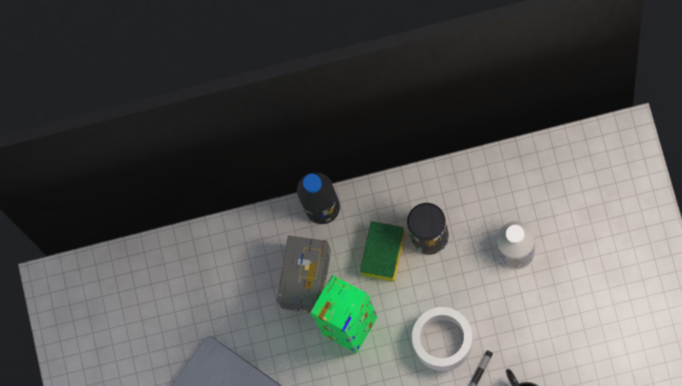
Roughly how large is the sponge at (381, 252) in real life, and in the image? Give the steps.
True size: about 9.6 cm
Edges: (376, 277), (388, 224)
Apparent size = sqrt((388 - 376)^2 + (277 - 224)^2) = 54 px
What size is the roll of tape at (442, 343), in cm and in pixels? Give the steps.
True size: about 10.8 cm
Edges: (442, 307), (442, 370)
Apparent size = 370 - 307 = 63 px
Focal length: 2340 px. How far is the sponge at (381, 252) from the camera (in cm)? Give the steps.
Depth = focal length * true size / apparent size = 2340 * 9.6 / 54 = 416.0 cm
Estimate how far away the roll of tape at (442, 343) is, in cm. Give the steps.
Depth = focal length * true size / apparent size = 2340 * 10.8 / 63 = 401.1 cm
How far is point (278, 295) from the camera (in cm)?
401.6
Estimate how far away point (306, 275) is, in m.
4.020
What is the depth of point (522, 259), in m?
3.993
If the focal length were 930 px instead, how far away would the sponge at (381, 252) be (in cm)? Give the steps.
Depth = focal length * true size / apparent size = 930 * 9.6 / 54 = 165.3 cm
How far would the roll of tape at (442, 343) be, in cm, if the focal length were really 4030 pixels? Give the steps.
Depth = focal length * true size / apparent size = 4030 * 10.8 / 63 = 690.9 cm
